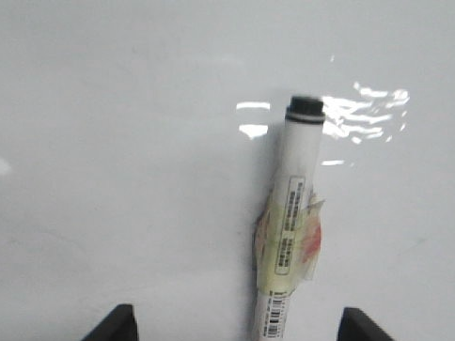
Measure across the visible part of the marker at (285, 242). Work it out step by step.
True span ~ 2.9 cm
Opposite edges: (255, 241), (318, 244)
Apparent span = sqrt((318 - 255)**2 + (244 - 241)**2) = 63 px
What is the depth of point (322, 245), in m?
0.222
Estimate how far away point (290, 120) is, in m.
0.176
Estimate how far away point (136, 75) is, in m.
0.194
